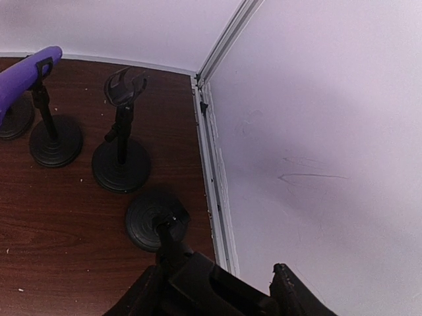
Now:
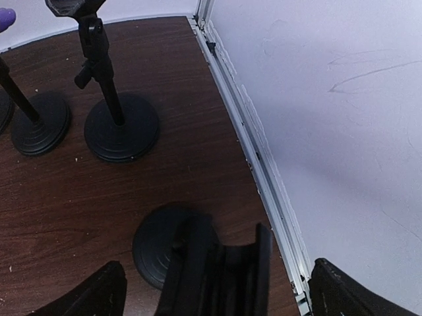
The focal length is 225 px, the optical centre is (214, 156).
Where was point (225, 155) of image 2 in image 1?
[193, 204]
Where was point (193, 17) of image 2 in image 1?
[196, 76]
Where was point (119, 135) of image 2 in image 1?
[119, 171]
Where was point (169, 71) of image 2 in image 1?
[166, 126]
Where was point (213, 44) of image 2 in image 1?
[206, 105]
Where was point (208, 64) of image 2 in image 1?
[197, 124]
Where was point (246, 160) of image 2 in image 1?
[208, 211]
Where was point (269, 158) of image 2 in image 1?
[226, 211]
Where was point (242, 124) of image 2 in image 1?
[212, 180]
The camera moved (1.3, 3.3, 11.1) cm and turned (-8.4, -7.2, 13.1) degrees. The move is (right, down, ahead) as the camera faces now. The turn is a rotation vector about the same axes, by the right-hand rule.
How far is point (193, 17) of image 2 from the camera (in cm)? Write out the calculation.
Match in image 1: (196, 76)
Lens distortion: too large to triangulate
Depth by eye ≈ 48.4 cm
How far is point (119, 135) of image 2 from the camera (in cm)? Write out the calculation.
Match in image 1: (119, 171)
Lens distortion: too large to triangulate
Depth by eye ≈ 29.3 cm
